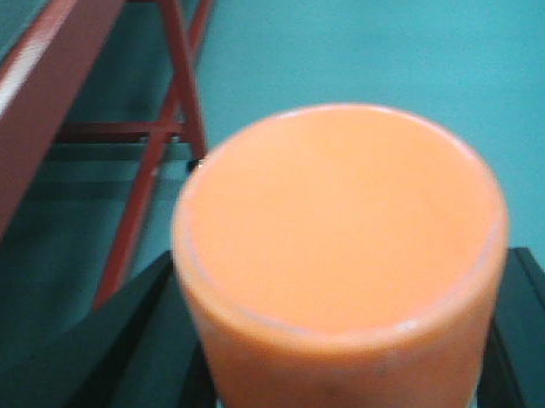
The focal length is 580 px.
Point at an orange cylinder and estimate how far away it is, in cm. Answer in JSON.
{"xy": [339, 232], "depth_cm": 8.8}
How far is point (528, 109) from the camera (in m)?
1.782
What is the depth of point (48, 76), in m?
0.634
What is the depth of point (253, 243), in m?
0.088
